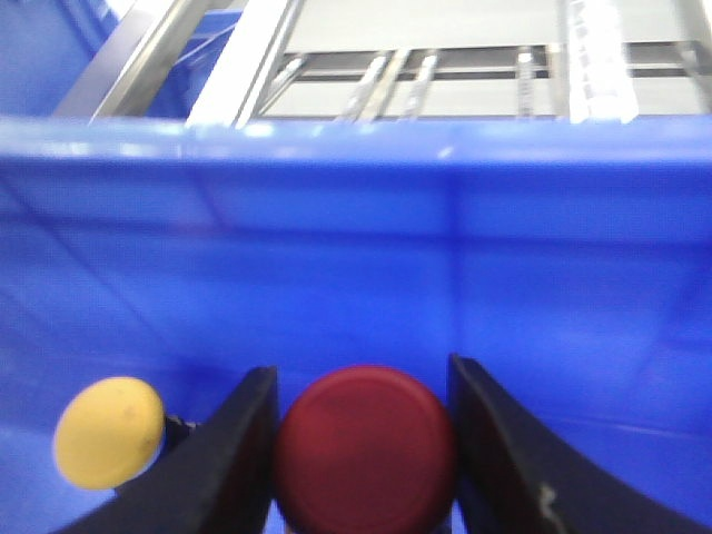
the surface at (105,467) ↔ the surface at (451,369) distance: 13 cm
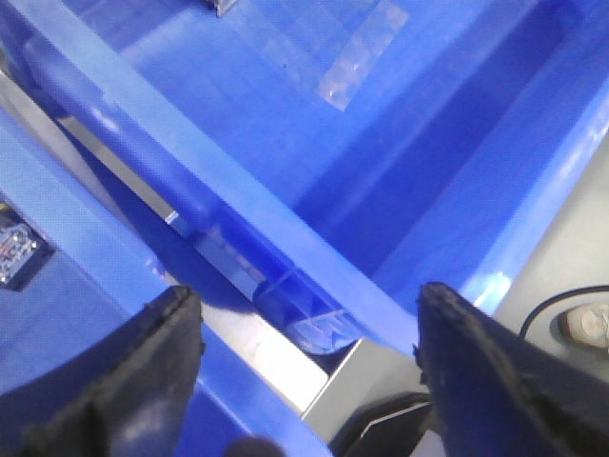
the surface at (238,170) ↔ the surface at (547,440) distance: 16 cm
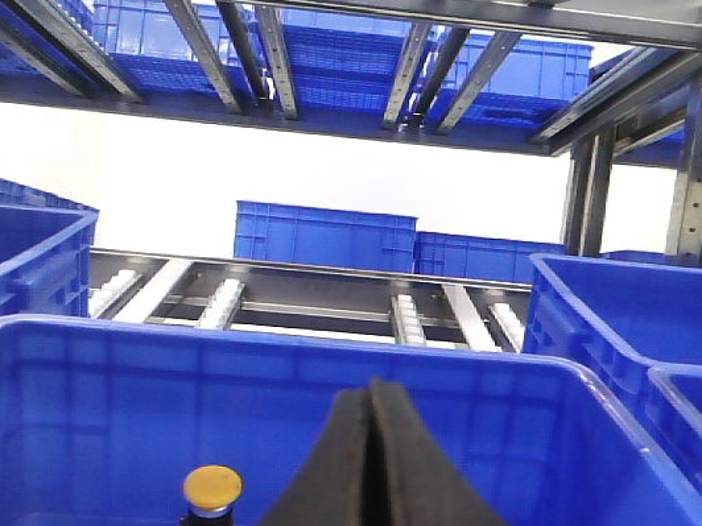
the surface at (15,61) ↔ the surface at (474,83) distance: 94 cm
